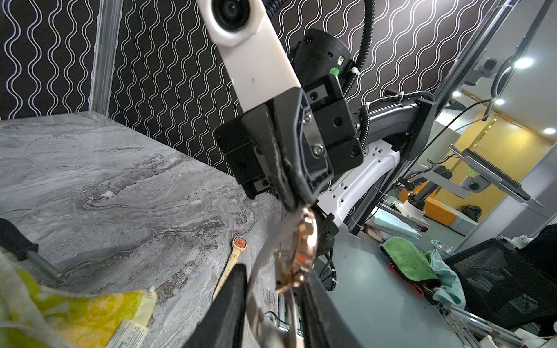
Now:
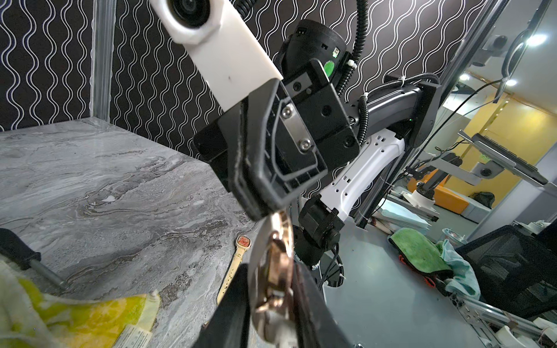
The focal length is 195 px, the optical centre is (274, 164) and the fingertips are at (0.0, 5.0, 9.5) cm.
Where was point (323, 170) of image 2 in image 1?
[331, 174]
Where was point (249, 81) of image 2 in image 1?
[273, 86]
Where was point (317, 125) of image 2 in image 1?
[328, 133]
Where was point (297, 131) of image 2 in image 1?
[312, 137]
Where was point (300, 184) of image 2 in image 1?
[317, 185]
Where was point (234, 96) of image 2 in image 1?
[257, 99]
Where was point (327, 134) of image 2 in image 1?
[336, 142]
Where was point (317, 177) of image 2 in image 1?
[327, 180]
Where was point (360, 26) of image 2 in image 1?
[365, 39]
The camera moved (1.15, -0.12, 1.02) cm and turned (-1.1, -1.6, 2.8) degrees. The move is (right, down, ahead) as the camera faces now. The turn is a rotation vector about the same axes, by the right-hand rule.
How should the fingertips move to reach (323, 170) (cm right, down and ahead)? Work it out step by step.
In image 1: (331, 174)
Lens distortion: small
Corrected for the turn = (331, 174) rotated by (1.1, 1.6, -2.8) degrees = (337, 167)
Disparity in x = 337 - 323 = 14 px
Pixels from centre = 337 - 274 = 63 px
Depth = (focal length × move right - pixels from centre × move ahead) / disparity = (195 × 1.15 - 63 × 1.02) / 14 = (224.25 - 64.26) / 14 = 159.99 / 14 = 11.4 cm
Right of the camera = (x - centre x) × depth / focal length = (323 - 274) × 11.4 / 195 = 2.9 cm
Down from the camera = (y - centre y) × depth / focal length = (170 - 164) × 11.4 / 195 = 0.4 cm
Offset = (right, down, depth) - fingertips = (2.9, 0.4, 11.4) - (0.0, 5.0, 9.5) = (2.9, -4.6, 1.9) cm
Between the fingers? no
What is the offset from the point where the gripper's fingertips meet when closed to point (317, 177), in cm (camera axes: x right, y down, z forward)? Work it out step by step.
In image 1: (327, 180)
Lens distortion: small
Corrected for the turn = (327, 180) rotated by (1.1, 1.6, -2.8) degrees = (333, 174)
Disparity in x = 333 - 317 = 16 px
Pixels from centre = 333 - 274 = 59 px
Depth = (focal length × move right - pixels from centre × move ahead) / disparity = (195 × 1.15 - 59 × 1.02) / 16 = (224.25 - 60.18) / 16 = 164.07 / 16 = 10.3 cm
Right of the camera = (x - centre x) × depth / focal length = (317 - 274) × 10.3 / 195 = 2.3 cm
Down from the camera = (y - centre y) × depth / focal length = (177 - 164) × 10.3 / 195 = 0.7 cm
Offset = (right, down, depth) - fingertips = (2.3, 0.7, 10.3) - (0.0, 5.0, 9.5) = (2.3, -4.3, 0.8) cm
Between the fingers? no
